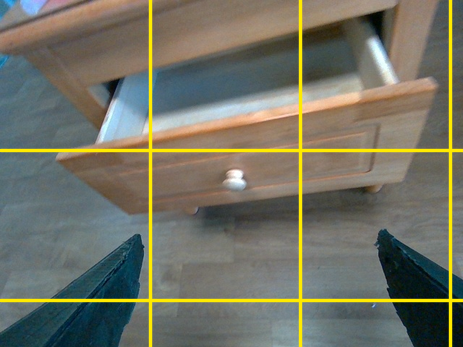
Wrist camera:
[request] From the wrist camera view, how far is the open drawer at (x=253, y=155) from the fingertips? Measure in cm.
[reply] 20.7 cm.
